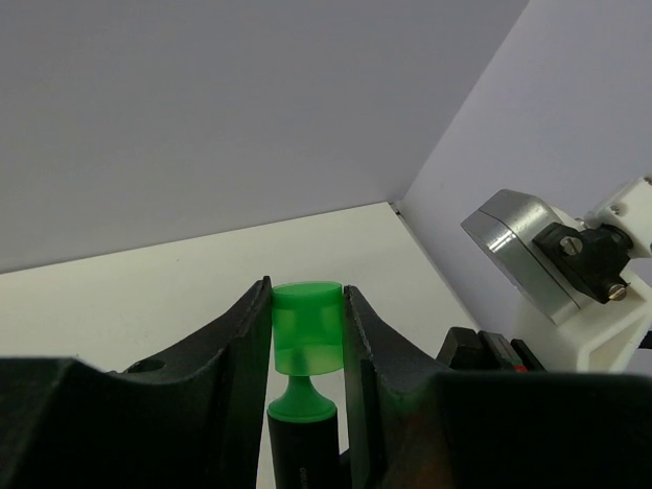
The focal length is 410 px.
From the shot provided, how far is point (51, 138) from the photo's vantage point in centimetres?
43.0

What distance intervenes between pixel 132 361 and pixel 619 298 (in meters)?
0.550

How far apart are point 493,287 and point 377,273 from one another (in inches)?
8.50

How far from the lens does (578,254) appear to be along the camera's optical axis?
4.76 inches

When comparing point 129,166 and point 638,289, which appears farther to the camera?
point 129,166

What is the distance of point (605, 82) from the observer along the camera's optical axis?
1.767 feet

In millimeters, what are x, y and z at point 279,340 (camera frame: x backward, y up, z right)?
(-141, -33, -16)

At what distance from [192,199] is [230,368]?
1.839ft

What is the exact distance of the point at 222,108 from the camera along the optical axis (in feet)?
1.636

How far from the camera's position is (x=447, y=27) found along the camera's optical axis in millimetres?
564

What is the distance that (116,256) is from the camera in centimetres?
61.2

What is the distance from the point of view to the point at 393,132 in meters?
0.698

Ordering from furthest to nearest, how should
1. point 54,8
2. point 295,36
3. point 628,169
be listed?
point 628,169, point 295,36, point 54,8

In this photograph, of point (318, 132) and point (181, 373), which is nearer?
point (181, 373)

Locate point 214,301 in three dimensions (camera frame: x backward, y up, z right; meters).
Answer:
(-0.619, -0.086, -0.169)

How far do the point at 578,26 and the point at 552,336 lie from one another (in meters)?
0.591

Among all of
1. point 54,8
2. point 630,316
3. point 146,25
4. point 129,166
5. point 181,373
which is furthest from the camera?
point 129,166

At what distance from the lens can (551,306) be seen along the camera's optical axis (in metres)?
0.132

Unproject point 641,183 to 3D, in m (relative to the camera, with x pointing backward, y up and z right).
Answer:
(-0.112, 0.017, 0.087)

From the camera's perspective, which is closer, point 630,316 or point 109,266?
point 630,316

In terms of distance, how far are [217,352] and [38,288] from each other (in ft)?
1.948

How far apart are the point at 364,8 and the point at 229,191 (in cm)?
31.3

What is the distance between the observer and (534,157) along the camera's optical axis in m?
0.640
